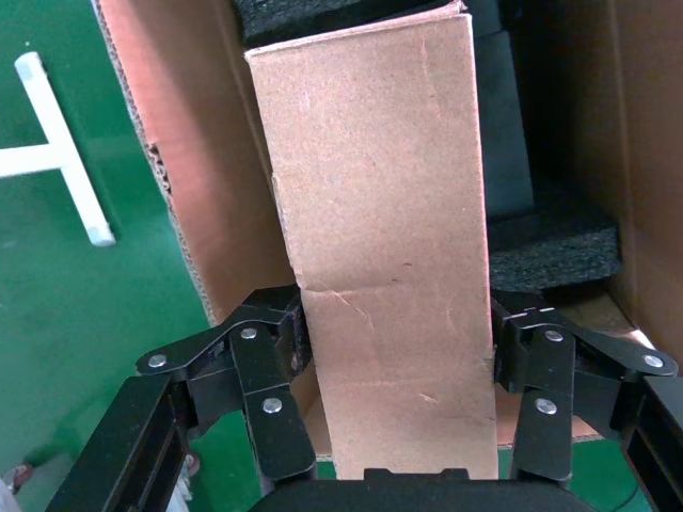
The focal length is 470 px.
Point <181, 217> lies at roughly 0.26 meters from the camera.
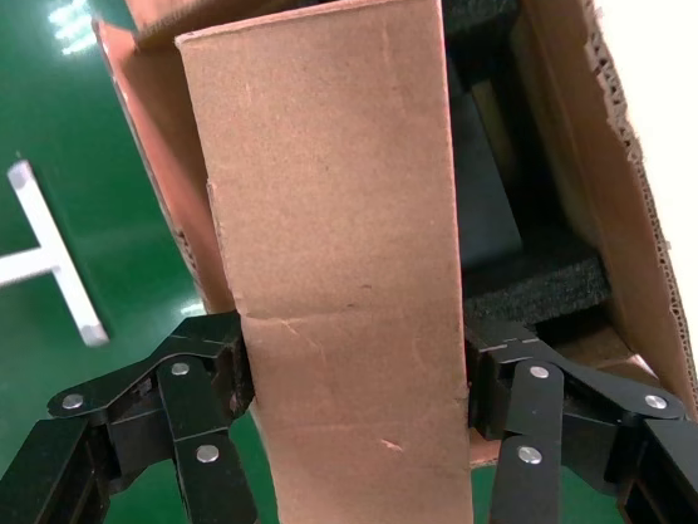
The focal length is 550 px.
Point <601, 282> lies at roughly 0.48 meters from the camera.
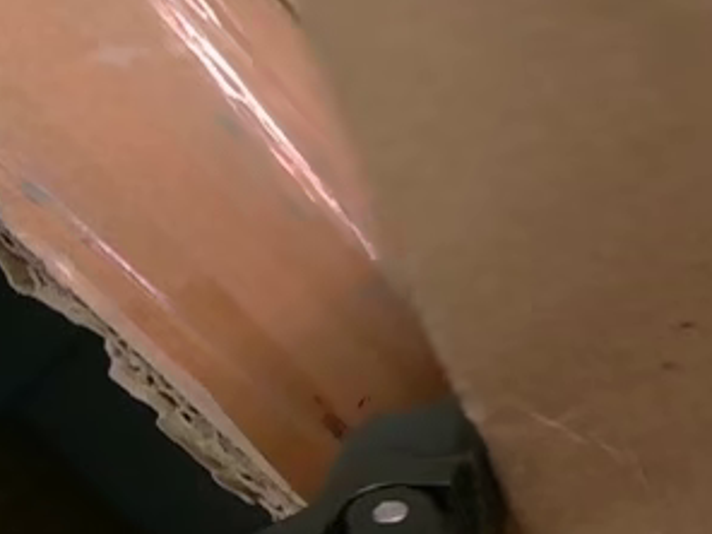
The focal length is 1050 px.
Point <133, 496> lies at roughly 0.49 meters from the camera.
